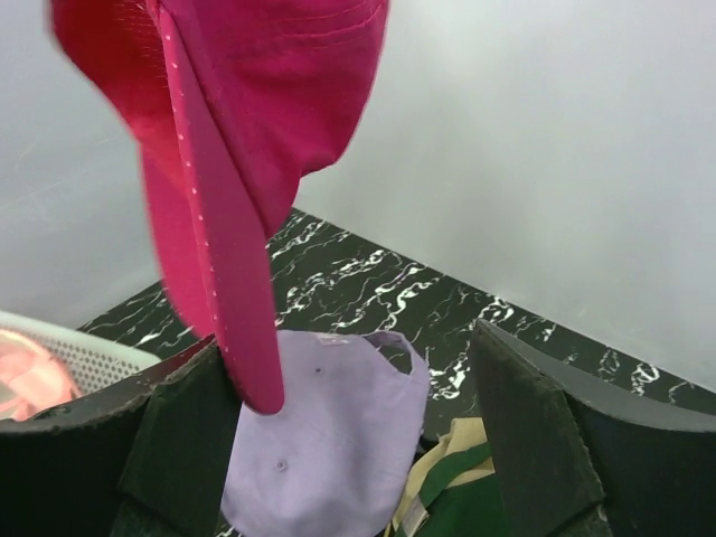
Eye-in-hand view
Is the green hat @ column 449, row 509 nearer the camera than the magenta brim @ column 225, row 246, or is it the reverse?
the magenta brim
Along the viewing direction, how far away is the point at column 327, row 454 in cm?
29.0 centimetres
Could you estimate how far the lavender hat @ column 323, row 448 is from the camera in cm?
29.1 centimetres
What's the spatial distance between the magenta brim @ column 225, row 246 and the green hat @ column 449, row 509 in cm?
21.4 centimetres
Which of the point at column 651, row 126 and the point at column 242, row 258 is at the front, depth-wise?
the point at column 242, row 258
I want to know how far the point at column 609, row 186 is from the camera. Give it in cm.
51.4 centimetres
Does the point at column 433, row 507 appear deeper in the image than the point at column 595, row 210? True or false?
false
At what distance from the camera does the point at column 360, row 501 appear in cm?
28.8 centimetres
